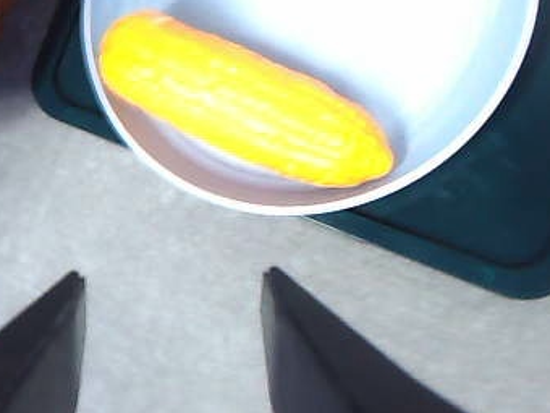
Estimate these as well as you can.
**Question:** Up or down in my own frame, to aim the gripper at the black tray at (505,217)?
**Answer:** Move the gripper down.

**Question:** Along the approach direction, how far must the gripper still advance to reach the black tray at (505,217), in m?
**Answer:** That'd be 0.156 m.

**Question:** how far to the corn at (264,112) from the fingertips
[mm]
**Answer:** 180 mm.

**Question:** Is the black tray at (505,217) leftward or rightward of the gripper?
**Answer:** The answer is right.

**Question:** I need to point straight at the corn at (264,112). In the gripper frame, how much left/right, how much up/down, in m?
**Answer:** It's 0.037 m right and 0.033 m down in the gripper's frame.

